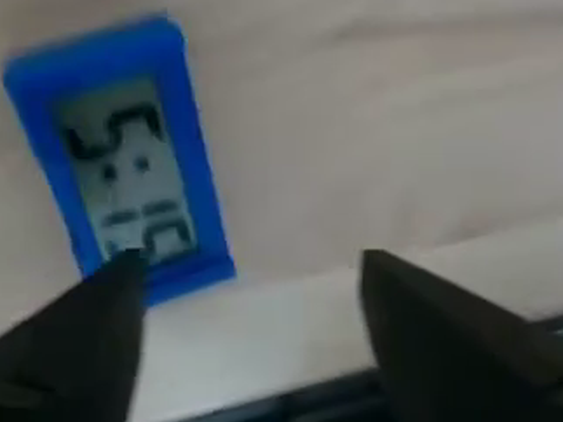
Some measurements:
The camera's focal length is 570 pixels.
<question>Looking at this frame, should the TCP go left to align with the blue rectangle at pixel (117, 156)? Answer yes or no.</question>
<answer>yes</answer>
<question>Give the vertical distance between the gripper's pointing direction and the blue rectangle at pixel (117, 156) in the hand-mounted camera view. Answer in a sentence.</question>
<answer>You need 2.0 centimetres up.</answer>
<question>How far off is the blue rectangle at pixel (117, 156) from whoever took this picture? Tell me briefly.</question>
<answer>11.0 centimetres from the camera.</answer>
